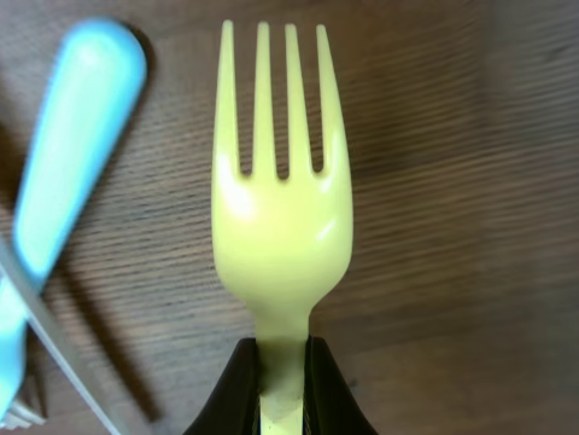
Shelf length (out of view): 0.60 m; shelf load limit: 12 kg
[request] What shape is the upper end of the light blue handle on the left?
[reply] It is smoothly rounded.
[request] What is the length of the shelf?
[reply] 0.60 m
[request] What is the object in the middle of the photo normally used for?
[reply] It is normally used for picking up food and eating it.
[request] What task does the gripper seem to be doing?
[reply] Picking up a utensil
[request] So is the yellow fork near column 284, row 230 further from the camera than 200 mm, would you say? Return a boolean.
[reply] False
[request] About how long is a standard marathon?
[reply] A standard marathon is about 42.2 kilometres long.
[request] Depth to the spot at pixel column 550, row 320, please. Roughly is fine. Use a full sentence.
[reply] The spot at pixel column 550, row 320 is at a depth of 148 mm.
